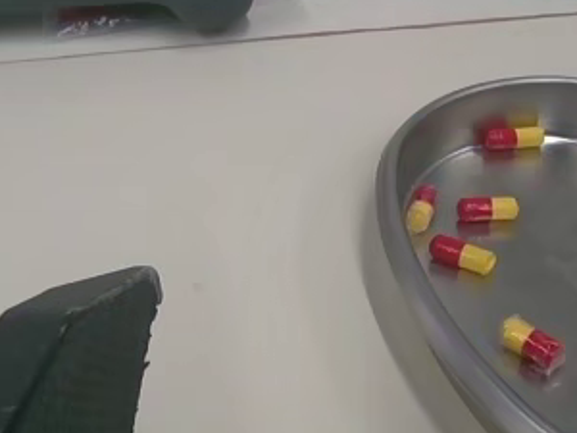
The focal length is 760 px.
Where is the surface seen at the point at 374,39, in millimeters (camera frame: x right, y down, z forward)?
(40, -81, 348)

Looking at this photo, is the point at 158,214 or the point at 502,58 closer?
the point at 158,214

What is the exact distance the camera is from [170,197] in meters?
0.25

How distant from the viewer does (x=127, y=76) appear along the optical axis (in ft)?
1.08

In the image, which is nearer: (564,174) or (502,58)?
(564,174)

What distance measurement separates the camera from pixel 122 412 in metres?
0.09

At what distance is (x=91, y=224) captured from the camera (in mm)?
241

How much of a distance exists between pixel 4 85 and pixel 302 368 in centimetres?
20.7

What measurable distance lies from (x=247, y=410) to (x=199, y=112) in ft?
0.50

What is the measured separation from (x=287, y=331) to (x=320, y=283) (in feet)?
0.07

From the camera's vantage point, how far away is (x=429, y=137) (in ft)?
0.83

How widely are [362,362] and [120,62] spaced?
205 millimetres

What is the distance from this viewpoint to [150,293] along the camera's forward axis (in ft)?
0.33

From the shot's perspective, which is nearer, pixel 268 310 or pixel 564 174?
pixel 268 310

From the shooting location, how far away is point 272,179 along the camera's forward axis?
25.6 cm

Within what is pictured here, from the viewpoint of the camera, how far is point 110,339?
3.40 inches

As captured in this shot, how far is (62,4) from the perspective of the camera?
0.35 m

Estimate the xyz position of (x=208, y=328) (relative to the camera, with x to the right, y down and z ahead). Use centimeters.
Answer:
(-2.0, 2.9, 20.0)

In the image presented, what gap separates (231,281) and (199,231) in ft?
0.09

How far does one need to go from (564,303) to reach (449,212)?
49mm

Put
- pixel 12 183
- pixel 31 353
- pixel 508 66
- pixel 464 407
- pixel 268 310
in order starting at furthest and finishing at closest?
pixel 508 66
pixel 12 183
pixel 268 310
pixel 464 407
pixel 31 353

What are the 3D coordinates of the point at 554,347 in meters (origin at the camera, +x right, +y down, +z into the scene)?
(0.067, 0.033, 0.185)

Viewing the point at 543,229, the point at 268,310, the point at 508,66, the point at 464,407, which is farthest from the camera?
the point at 508,66
